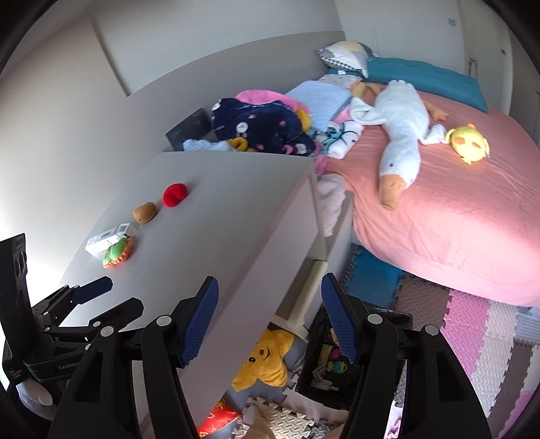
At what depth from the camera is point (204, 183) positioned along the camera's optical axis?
35.0 cm

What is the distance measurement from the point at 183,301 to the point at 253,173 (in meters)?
0.268

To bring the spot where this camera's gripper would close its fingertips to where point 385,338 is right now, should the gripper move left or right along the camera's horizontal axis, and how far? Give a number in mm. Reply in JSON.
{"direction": "right", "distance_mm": 43}

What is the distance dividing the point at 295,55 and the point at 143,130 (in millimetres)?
1051

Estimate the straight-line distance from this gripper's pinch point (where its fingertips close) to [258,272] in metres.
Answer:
0.129

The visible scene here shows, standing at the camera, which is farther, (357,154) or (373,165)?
(357,154)

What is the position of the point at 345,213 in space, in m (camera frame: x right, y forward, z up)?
(0.241, 0.634, 0.042)

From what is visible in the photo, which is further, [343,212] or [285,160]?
[343,212]

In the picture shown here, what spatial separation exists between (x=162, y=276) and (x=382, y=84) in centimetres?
173.0

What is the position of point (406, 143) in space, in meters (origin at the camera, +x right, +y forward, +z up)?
(0.457, 0.540, 0.278)

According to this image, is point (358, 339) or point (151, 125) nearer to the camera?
point (358, 339)

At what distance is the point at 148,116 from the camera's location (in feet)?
1.575

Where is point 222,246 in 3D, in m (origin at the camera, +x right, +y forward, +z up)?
(-0.058, 0.251, -0.024)

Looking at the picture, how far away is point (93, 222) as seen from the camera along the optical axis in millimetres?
425

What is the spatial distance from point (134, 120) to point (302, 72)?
1118 millimetres

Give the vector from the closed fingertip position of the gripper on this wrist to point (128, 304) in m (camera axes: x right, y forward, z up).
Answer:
(-0.118, 0.004, -0.027)

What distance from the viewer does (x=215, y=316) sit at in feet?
0.678

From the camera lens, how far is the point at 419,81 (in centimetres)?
95.7

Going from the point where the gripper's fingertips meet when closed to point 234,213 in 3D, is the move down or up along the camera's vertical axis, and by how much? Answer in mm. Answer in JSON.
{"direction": "up", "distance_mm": 55}

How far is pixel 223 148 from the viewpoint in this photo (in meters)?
0.483

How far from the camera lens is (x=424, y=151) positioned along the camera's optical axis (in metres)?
0.620

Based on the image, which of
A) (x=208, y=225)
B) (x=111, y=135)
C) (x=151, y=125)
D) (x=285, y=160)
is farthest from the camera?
(x=151, y=125)

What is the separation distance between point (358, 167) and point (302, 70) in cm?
91.8

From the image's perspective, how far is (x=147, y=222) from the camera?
0.334 m

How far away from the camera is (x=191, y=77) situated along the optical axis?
0.540m

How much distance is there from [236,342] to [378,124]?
0.917 m

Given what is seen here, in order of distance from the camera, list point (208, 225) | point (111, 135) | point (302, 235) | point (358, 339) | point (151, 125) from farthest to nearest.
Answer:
point (151, 125), point (111, 135), point (302, 235), point (208, 225), point (358, 339)
